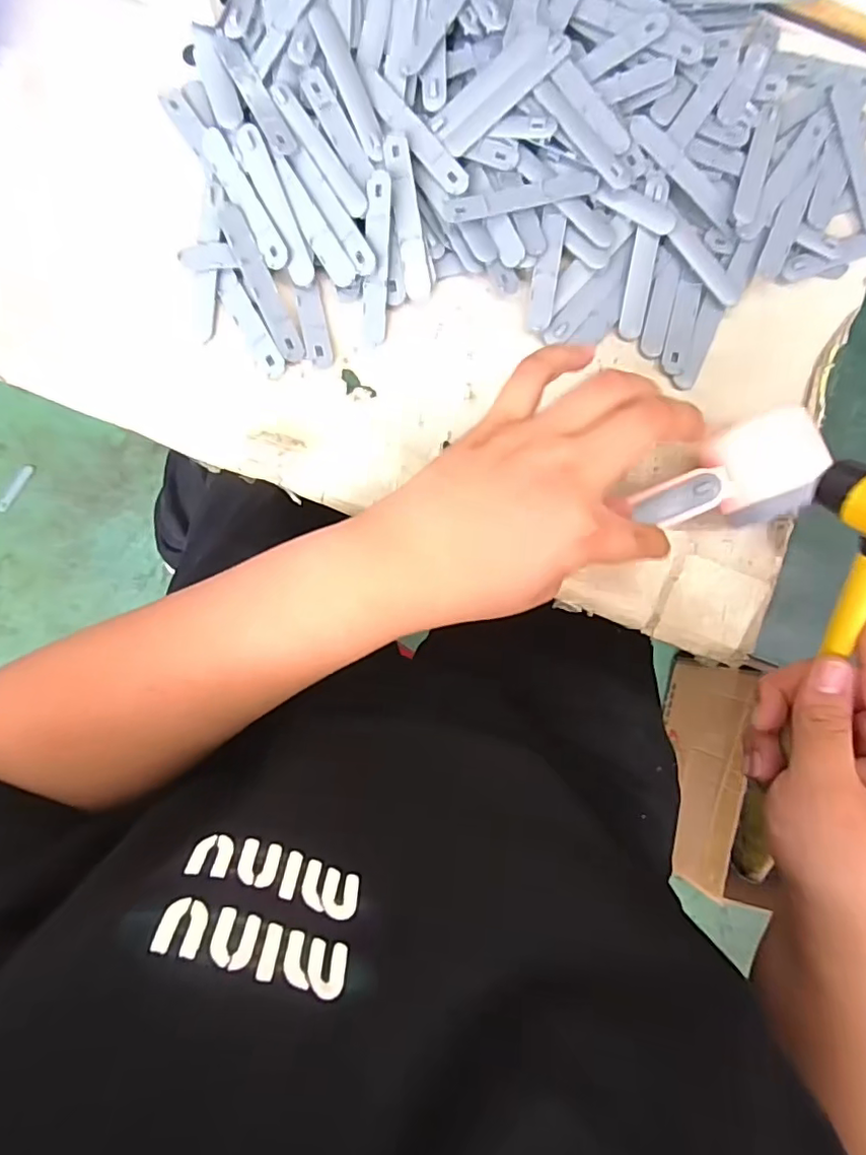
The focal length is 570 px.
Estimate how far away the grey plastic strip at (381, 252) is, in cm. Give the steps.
Opposite edges: (380, 169), (373, 346)
Real span ≈ 10.4 cm
Span in the image = √((380 - 373)² + (346 - 169)²) = 177 px
Distance from the camera = focal length · real span / span in the image = 570 · 10.4 / 177 = 33.5 cm
